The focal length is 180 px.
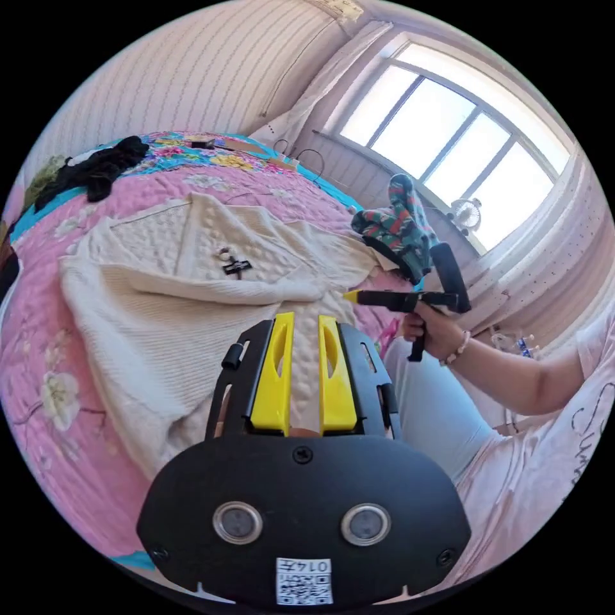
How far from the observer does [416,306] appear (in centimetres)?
23.2

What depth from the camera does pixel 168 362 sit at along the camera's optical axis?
0.564ft

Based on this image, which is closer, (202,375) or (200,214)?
(202,375)

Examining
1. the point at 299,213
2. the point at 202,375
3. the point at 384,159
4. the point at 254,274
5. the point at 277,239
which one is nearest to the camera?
the point at 202,375

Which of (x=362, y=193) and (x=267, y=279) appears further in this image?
(x=362, y=193)

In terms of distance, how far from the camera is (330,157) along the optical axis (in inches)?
55.83

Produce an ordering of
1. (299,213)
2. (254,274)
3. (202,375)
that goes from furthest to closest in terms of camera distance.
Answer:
(299,213)
(254,274)
(202,375)

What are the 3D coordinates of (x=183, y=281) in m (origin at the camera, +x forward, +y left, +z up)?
(0.226, 0.188, 0.048)

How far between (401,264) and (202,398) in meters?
0.654

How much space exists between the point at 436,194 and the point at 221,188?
5.707 feet

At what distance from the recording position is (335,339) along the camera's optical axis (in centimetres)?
10.0

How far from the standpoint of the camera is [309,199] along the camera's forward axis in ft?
2.292

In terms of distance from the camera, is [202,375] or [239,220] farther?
[239,220]

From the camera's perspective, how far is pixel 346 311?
368 mm

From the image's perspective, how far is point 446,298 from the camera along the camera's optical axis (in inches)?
8.40

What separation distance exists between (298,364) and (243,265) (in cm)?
20.2

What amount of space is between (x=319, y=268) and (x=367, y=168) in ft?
5.248

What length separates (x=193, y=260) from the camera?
0.280 meters

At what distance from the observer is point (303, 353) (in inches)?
10.70

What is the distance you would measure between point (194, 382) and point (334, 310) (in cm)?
26.9

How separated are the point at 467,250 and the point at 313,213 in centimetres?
140.3

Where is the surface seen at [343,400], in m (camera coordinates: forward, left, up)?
(0.068, -0.013, -0.036)

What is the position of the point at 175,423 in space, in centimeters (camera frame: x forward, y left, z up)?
(14.7, 15.3, -12.3)
